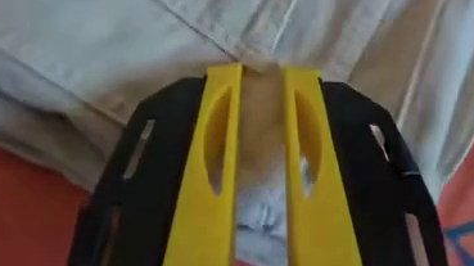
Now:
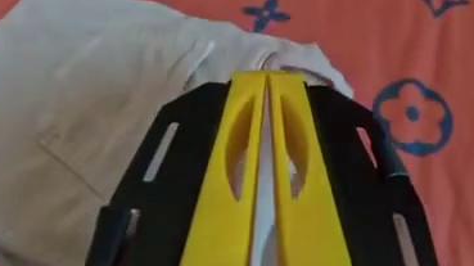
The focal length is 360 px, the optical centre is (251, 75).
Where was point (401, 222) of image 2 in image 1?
on the gripper
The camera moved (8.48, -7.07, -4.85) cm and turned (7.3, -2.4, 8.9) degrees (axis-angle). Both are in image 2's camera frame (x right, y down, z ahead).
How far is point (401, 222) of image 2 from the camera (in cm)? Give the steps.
Match in image 1: it moves with the camera, so can't triangulate
Depth ~ 6.9 cm
